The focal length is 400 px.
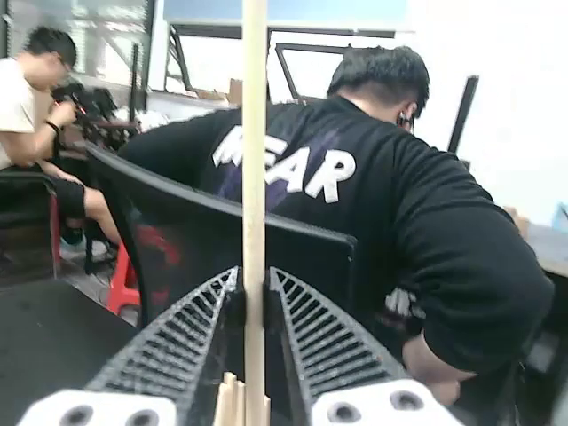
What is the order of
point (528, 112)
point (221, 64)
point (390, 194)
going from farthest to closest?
point (221, 64) > point (528, 112) > point (390, 194)

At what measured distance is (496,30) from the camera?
1.571 meters

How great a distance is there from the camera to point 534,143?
1.553 meters

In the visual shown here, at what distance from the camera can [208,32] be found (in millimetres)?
2321

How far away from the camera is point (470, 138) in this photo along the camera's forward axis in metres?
1.676

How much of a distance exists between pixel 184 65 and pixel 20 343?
7.005 feet

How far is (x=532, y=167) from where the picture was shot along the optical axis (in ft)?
5.139

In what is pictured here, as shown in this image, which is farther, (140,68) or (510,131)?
(140,68)

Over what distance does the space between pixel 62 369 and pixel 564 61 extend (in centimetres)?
178.2

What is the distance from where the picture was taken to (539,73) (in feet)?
4.965

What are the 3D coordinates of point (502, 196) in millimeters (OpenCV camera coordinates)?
(901, -43, 1631)

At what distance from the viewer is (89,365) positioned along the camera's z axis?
0.449m

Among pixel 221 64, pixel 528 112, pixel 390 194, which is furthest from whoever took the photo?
pixel 221 64

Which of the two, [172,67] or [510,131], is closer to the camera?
[510,131]

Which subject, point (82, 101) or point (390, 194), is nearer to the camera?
point (390, 194)

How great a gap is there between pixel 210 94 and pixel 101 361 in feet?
6.725

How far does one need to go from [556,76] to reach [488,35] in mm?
300

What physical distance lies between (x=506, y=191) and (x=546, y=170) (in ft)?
0.507

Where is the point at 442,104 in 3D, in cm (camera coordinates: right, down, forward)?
(69.4, -43.8, 171.9)

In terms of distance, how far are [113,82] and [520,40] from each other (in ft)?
7.539

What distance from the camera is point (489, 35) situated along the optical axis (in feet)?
5.211

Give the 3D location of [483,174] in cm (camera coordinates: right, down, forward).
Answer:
(84.0, -13.5, 166.5)

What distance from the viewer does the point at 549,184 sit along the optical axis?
1.535 m
